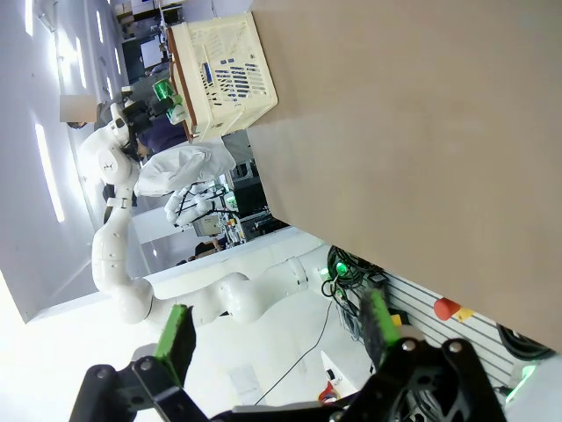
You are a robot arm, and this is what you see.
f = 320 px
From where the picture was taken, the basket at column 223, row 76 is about 0.632 meters away.
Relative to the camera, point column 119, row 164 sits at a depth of 0.785 meters.
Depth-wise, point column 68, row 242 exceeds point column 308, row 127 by 2.204 meters.
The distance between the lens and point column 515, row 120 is 0.201 meters.
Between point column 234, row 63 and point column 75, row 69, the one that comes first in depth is point column 234, row 63.
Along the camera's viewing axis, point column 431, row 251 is 0.367 meters out.
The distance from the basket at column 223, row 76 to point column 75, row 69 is 4.687 meters.
